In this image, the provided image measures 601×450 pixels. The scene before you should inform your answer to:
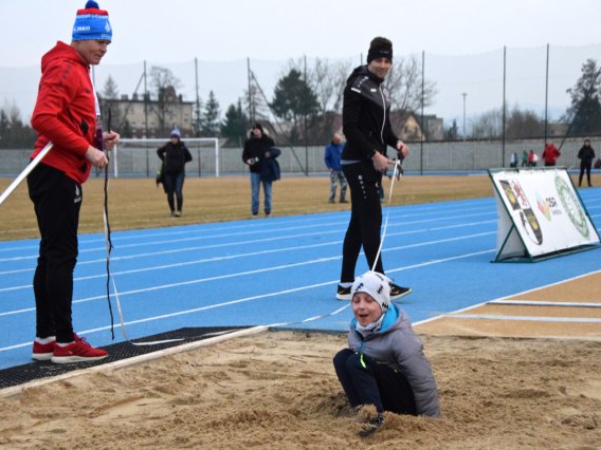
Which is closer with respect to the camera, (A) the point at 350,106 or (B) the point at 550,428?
(B) the point at 550,428

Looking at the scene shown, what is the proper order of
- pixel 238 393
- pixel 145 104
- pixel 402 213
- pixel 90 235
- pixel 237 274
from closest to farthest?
1. pixel 238 393
2. pixel 237 274
3. pixel 90 235
4. pixel 402 213
5. pixel 145 104

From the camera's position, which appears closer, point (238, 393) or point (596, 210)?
point (238, 393)

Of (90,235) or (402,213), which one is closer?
(90,235)

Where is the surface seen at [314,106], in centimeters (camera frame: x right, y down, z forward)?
(89, -739, 5894)

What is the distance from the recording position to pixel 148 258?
42.4ft

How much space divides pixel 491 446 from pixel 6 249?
1159 cm

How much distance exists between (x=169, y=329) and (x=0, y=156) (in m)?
52.3

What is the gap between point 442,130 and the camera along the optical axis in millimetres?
59543

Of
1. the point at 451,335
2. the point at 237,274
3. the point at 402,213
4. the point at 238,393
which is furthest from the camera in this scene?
the point at 402,213

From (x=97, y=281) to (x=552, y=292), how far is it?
495 cm

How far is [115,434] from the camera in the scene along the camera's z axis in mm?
4541

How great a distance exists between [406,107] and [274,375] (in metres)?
52.4

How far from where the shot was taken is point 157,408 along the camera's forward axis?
5.10m

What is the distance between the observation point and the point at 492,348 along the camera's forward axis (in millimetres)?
6458

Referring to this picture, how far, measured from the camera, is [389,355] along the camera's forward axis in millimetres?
4741

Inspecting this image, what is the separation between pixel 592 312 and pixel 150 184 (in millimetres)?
35525

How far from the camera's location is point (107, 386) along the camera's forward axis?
5620 mm

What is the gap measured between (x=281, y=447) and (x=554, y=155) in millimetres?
34495

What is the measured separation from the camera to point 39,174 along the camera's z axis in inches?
238

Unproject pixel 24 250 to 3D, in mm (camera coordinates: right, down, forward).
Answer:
(-4135, 389, 14244)

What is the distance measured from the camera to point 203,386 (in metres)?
5.58

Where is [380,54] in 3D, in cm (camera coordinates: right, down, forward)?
(69, -147, 816)
